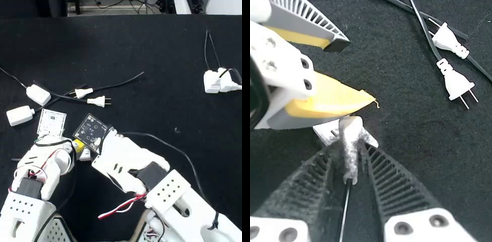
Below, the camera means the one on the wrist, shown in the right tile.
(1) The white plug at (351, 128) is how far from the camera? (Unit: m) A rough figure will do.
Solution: 0.12 m
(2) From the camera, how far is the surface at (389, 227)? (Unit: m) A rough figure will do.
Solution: 0.07 m
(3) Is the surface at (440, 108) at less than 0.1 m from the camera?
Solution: No
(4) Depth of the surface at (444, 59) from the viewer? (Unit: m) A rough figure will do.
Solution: 0.21 m
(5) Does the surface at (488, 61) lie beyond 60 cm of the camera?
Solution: No
